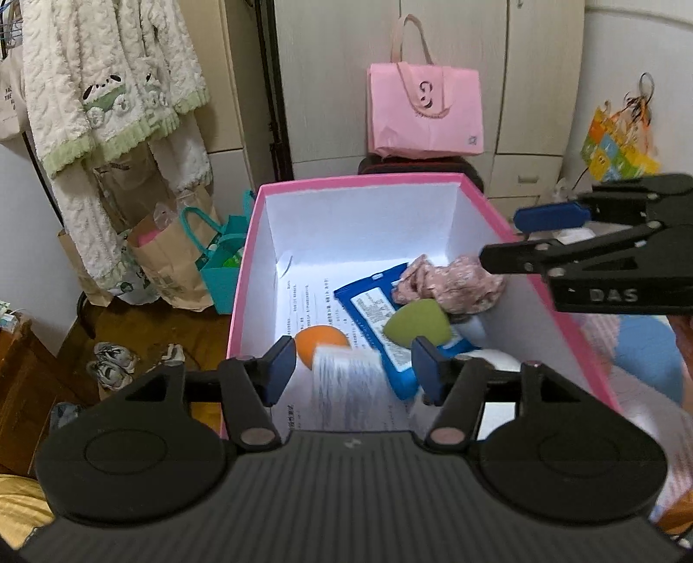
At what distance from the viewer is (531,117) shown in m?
0.912

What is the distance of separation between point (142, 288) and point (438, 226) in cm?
102.3

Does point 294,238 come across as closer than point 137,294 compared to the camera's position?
Yes

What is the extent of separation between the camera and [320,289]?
33.8 centimetres

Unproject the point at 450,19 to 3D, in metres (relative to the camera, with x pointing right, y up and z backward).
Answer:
(0.288, 0.714, -0.694)

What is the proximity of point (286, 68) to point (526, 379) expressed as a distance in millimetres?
934

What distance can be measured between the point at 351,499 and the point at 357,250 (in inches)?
12.45

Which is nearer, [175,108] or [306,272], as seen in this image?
[306,272]

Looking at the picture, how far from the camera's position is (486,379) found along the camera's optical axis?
8.9 cm

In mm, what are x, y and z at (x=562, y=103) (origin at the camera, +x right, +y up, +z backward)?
(767, 595, -874)

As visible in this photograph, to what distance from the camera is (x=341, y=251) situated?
35.1cm

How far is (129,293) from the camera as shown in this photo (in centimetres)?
94.8

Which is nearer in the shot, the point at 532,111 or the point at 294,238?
the point at 294,238

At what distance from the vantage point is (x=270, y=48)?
735 mm

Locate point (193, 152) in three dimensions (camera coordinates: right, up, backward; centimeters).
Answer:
(-51.9, 38.2, -93.2)

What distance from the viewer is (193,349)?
1041 millimetres

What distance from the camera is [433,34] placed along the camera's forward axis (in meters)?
0.727

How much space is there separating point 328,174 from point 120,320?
107.2cm

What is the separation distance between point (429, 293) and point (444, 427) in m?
0.195

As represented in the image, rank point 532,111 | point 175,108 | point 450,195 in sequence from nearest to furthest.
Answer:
point 450,195 → point 175,108 → point 532,111

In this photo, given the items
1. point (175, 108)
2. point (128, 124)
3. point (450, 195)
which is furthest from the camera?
point (175, 108)

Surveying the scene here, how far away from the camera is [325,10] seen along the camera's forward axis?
0.664 metres

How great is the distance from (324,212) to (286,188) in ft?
0.151
